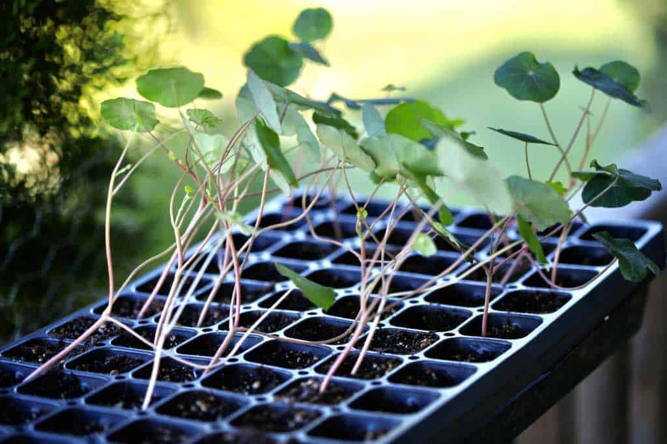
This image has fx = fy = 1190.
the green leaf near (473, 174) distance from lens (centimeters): 54.2
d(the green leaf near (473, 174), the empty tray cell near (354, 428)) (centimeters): 13.0
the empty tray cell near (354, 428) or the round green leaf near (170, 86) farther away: round green leaf
